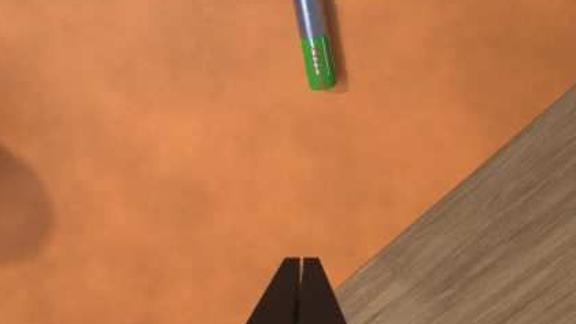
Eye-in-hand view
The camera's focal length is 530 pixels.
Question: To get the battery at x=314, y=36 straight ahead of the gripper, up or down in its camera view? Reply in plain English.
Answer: Up, as the camera sees it.

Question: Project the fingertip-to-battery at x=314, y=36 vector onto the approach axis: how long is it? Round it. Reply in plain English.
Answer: Estimated 15 centimeters.

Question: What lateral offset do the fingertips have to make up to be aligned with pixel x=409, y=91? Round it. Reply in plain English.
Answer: Approximately 5 centimeters right.

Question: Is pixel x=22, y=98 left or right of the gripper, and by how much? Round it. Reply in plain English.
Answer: 16 centimeters left to line up with pixel x=22, y=98.

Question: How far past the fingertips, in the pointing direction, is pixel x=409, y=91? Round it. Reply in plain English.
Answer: Approx. 16 centimeters.

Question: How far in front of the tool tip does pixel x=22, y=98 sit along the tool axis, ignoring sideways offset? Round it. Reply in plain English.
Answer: 17 centimeters in the pointing direction.

